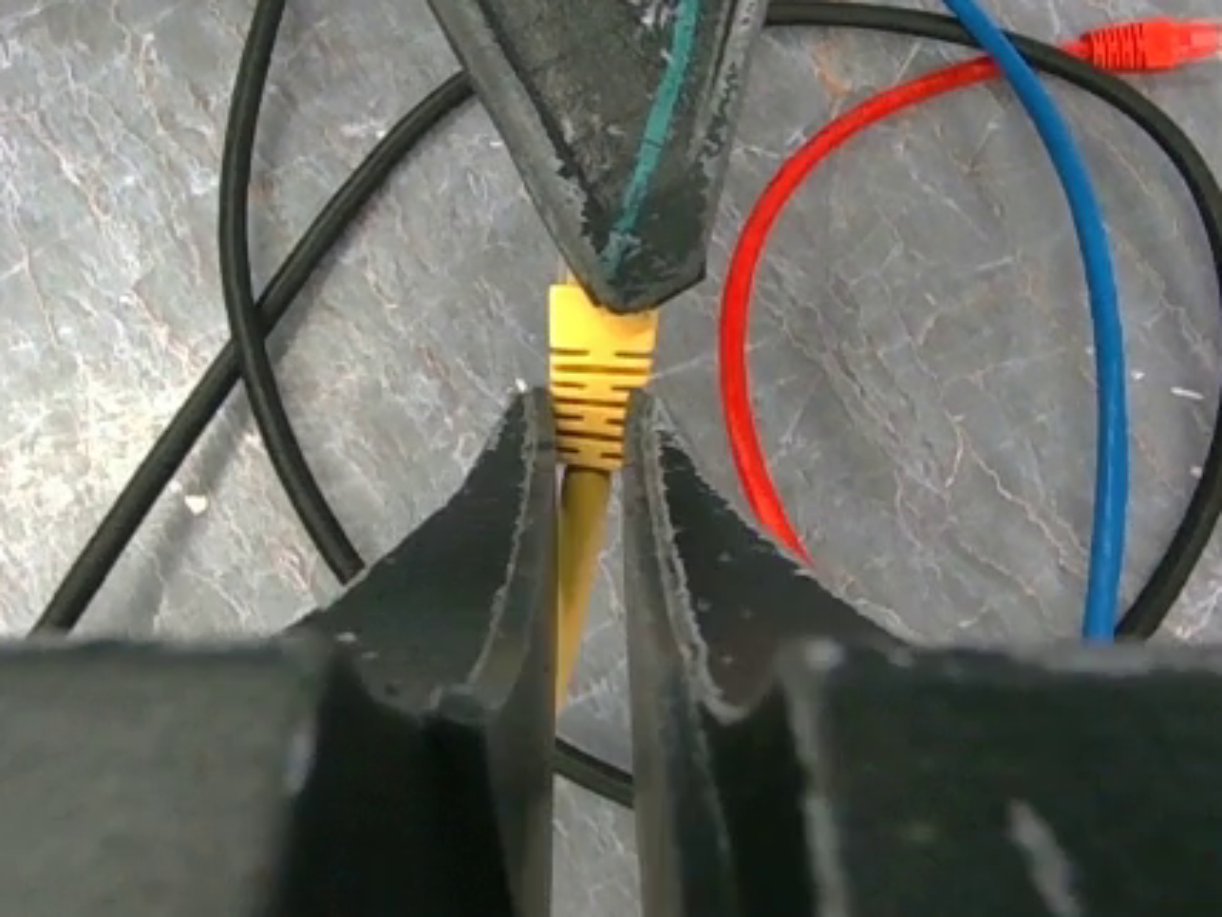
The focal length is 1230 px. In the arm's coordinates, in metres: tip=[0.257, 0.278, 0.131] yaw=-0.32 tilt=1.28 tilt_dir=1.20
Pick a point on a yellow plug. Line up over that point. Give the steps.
Yellow plug: at (599, 343)
Going straight down, the gripper lands at: (514, 577)
Gap right in the image ~ -0.001 m
Gap up in the image ~ 0.007 m
Image right, in the arm's axes = (cos(yaw), sin(yaw)) = (cos(-0.32), sin(-0.32)) = (0.949, -0.315)
Image up, in the arm's axes = (-sin(yaw), cos(yaw)) = (0.315, 0.949)
Move = gap right * image right + gap up * image up = -0.001 * (0.949, -0.315) + 0.007 * (0.315, 0.949) = (0.001, 0.007) m
Target = tip + move = (0.257, 0.278) + (0.001, 0.007) = (0.258, 0.285) m
Distance to move = sqrt(0.001**2 + 0.007**2) = 0.007 m
Lined up already (within 0.02 m)? 0.007 < 0.02, so yes
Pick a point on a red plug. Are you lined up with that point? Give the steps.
Red plug: at (1137, 46)
Going straight down, the gripper lands at: (514, 577)
Gap right in the image ~ 0.158 m
Gap up in the image ~ 0.137 m
Image right, in the arm's axes = (cos(yaw), sin(yaw)) = (cos(-0.32), sin(-0.32)) = (0.949, -0.315)
Image up, in the arm's axes = (-sin(yaw), cos(yaw)) = (0.315, 0.949)
Move = gap right * image right + gap up * image up = 0.158 * (0.949, -0.315) + 0.137 * (0.315, 0.949) = (0.193, 0.080) m
Target = tip + move = (0.257, 0.278) + (0.193, 0.080) = (0.450, 0.358) m
Distance to move = sqrt(0.193**2 + 0.080**2) = 0.209 m
Lined up (within 0.02 m)? 0.209 >= 0.02, so no
